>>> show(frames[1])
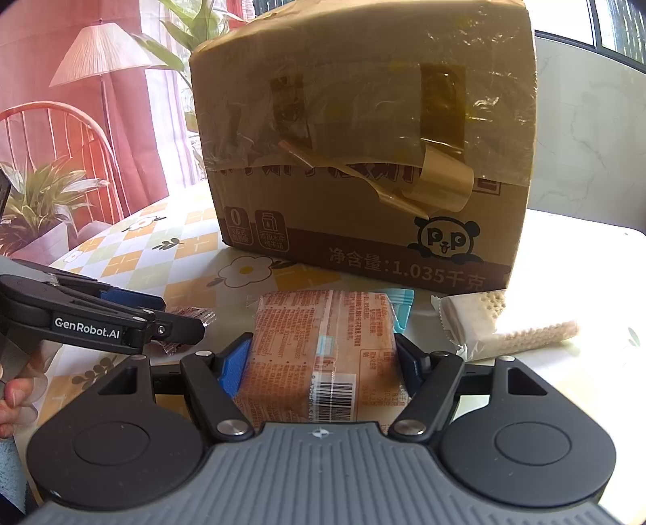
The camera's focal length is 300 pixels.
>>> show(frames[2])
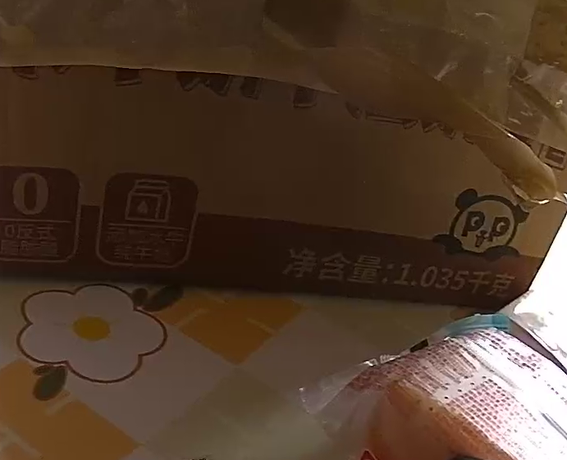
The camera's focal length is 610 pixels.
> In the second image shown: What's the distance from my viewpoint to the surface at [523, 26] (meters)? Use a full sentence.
The distance between the camera and the surface at [523, 26] comes out to 0.230 meters.
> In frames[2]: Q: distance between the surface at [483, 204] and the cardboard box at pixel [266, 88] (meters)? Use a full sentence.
The distance from the surface at [483, 204] to the cardboard box at pixel [266, 88] is 0.119 meters.
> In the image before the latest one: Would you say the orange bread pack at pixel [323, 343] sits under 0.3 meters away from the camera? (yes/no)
yes
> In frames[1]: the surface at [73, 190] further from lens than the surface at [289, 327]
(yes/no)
yes
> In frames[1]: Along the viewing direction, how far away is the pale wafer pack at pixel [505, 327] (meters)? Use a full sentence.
The pale wafer pack at pixel [505, 327] lies at roughly 0.160 meters from the camera.
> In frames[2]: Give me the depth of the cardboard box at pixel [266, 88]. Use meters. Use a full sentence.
Along the camera's viewing axis, the cardboard box at pixel [266, 88] is 0.218 meters out.
